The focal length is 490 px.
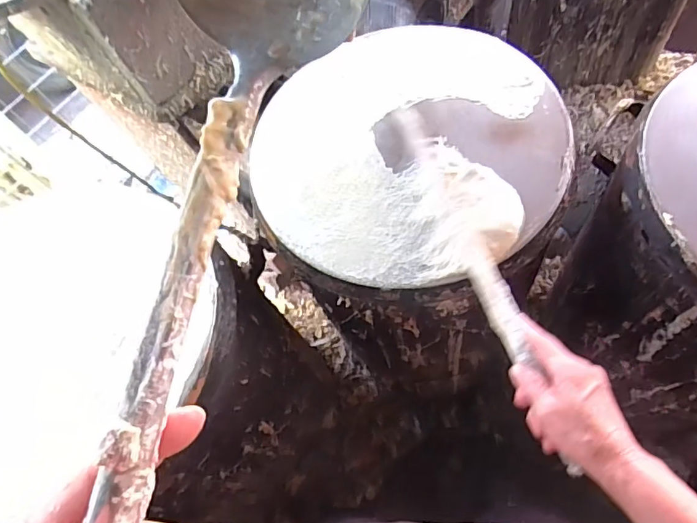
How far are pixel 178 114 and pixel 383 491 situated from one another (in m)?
0.964

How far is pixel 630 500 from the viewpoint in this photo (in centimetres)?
32.8

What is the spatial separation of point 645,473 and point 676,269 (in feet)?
0.801

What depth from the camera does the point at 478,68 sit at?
604 mm

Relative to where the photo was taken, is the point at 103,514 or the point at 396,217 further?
the point at 396,217

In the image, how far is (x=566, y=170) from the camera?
1.734ft

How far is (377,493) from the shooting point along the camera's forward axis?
1204mm

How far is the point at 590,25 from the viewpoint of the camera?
39.60 inches

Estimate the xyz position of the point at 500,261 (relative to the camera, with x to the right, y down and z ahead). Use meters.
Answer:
(0.159, 0.000, 0.500)

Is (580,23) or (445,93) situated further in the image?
(580,23)

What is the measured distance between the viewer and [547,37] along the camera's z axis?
1080mm

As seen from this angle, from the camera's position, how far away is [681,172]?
0.488 metres

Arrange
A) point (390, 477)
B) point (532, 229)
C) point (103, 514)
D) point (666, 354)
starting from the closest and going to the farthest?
point (103, 514), point (532, 229), point (666, 354), point (390, 477)

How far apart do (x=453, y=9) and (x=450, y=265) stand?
43.99 inches

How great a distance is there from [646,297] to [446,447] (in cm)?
76.2

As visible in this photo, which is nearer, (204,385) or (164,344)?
(164,344)

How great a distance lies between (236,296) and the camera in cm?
56.7

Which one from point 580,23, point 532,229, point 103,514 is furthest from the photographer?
point 580,23

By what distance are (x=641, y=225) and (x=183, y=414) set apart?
50.3cm

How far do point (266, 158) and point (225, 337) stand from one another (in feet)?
0.715

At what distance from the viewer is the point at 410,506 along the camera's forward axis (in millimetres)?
1177

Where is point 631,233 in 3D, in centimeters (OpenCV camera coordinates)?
(32.3, -3.2, 53.2)

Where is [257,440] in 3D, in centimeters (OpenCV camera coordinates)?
(-11.7, 23.4, 65.9)
